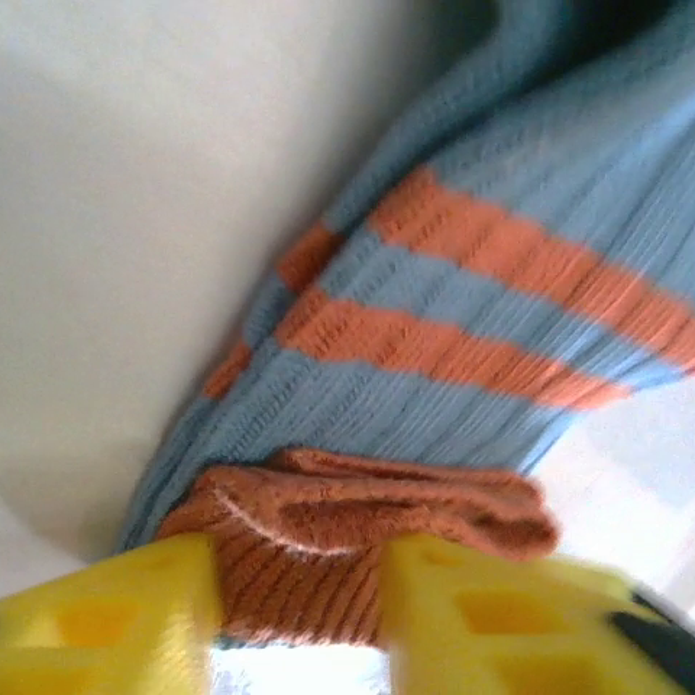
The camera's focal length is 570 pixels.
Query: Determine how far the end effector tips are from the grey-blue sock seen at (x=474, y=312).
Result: 5.0 cm
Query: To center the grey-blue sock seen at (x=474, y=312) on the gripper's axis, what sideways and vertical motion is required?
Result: 2.9 cm to the right, 3.7 cm up
